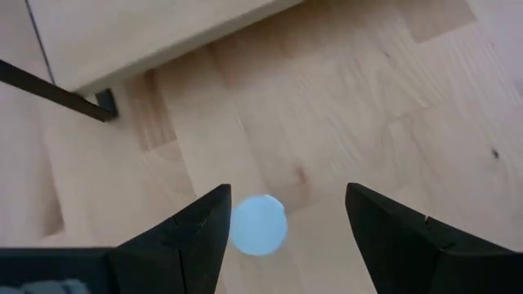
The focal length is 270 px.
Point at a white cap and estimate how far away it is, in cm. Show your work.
Pixel: (257, 226)
Edges: (258, 195), (258, 256)
Apparent span = 256 - 195 = 61 px
Real span ~ 2.6 cm
Distance = focal length * real span / apparent span = 270 * 2.6 / 61 = 11.5 cm
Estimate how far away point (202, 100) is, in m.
0.194
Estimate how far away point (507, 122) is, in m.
0.179
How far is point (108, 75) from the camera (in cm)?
15.2
